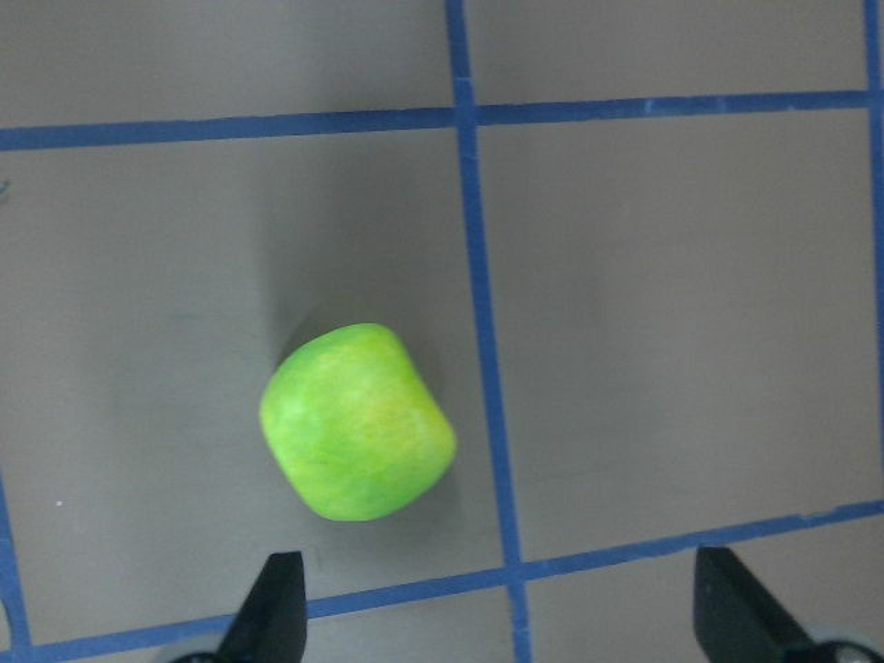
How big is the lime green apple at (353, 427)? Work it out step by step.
Physical size ≈ 7.8 cm
Opposite edges: (305, 344), (401, 507)
Apparent size = sqrt((401 - 305)^2 + (507 - 344)^2) = 189 px
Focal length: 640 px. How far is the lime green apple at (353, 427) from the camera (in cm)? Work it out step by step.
Distance = focal length * physical size / apparent size = 640 * 7.8 / 189 = 26.4 cm
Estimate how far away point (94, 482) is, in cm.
29.9
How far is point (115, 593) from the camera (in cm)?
30.5
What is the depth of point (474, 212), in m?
0.322
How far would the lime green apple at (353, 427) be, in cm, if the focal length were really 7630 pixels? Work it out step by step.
Distance = focal length * physical size / apparent size = 7630 * 7.8 / 189 = 314.9 cm
